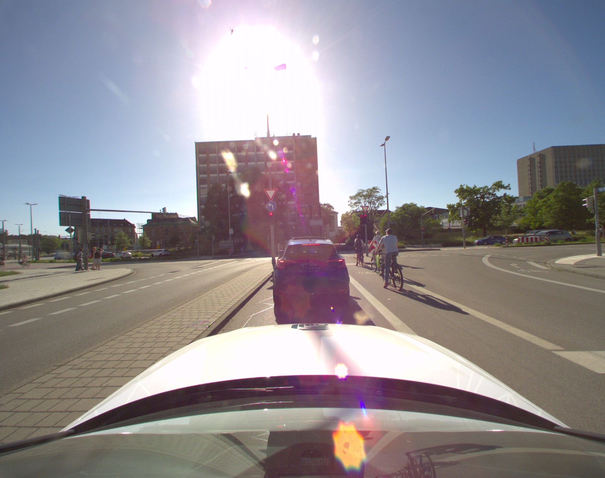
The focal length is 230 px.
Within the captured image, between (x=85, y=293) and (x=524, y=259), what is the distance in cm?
2028

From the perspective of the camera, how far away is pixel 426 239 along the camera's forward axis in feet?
150

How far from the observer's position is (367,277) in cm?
885

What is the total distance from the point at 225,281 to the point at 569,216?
65.4 metres

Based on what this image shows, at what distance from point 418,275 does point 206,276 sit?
930cm

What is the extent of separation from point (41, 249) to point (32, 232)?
345 inches

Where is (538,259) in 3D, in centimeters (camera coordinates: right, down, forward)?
(1251, 115, 1224)

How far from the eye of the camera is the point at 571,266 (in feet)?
31.1

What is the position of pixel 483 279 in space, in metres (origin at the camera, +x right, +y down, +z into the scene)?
(6.15, 1.45, 7.86)

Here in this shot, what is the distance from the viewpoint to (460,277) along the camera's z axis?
832 centimetres

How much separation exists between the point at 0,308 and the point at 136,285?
3.33 meters

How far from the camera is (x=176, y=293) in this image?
7.02 m

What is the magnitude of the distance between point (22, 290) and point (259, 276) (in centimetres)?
1023

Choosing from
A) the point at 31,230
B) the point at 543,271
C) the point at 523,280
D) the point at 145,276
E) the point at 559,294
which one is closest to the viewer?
the point at 559,294

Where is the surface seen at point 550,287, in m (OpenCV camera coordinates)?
(6.99, 1.42, 6.50)

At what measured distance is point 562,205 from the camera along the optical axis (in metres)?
45.9

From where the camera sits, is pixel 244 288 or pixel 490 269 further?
pixel 490 269

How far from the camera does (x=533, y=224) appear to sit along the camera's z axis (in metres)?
45.7

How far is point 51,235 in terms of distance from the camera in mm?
55606

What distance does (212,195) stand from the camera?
50383 millimetres

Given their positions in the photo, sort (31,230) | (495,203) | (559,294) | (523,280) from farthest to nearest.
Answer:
1. (31,230)
2. (495,203)
3. (523,280)
4. (559,294)

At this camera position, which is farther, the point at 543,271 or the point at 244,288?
the point at 543,271

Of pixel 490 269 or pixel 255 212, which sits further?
pixel 255 212
